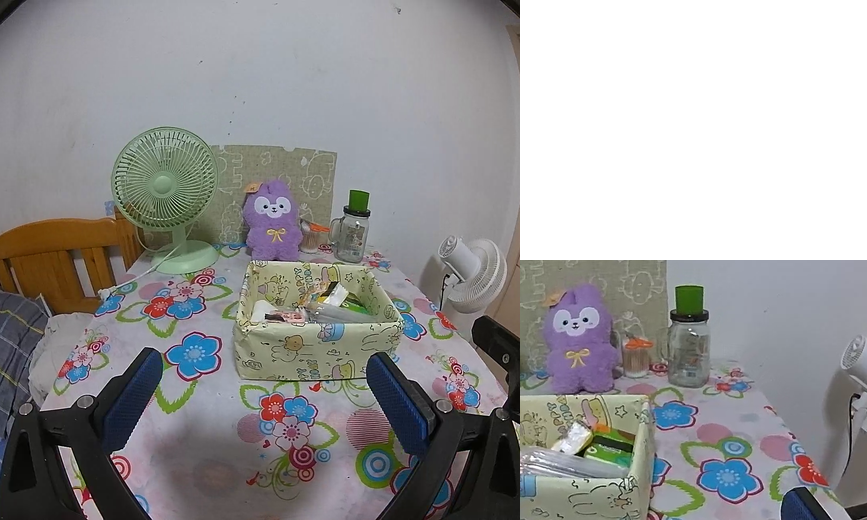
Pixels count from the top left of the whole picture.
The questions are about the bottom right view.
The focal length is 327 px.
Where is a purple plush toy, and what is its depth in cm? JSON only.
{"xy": [578, 341], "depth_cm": 58.3}
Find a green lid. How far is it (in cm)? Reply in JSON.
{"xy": [689, 300], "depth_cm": 54.9}
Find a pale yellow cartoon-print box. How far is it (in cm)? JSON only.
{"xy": [565, 505], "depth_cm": 25.2}
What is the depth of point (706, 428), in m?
0.480
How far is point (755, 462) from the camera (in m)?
0.404
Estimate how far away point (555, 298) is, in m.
0.621
